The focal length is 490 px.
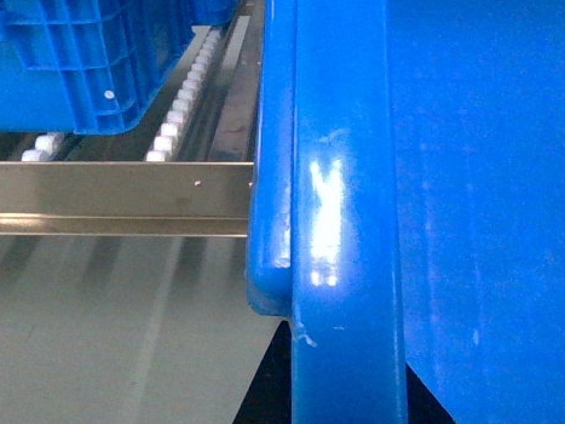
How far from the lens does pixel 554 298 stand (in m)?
0.224

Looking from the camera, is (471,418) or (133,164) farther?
(133,164)

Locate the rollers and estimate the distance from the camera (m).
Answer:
(182, 106), 0.689 m

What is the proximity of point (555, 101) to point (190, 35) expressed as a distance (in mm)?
749

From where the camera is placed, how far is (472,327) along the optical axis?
0.721 feet

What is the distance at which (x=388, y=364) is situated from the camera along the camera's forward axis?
0.211ft

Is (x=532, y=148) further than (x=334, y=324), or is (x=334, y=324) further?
(x=532, y=148)

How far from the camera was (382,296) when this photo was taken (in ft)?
0.218

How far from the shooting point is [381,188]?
0.232 feet

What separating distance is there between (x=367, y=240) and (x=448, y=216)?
18.4 cm

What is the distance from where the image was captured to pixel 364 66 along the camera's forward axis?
7.6 cm

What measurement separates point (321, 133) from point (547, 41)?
0.832ft

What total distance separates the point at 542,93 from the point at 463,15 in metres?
0.063

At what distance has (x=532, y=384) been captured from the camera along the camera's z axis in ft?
0.688

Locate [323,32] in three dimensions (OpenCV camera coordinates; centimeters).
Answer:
(0.6, -2.8, 7.7)

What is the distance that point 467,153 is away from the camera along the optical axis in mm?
251

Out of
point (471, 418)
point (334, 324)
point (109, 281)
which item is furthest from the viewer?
point (109, 281)

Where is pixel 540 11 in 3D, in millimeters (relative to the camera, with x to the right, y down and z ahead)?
(144, -112, 278)
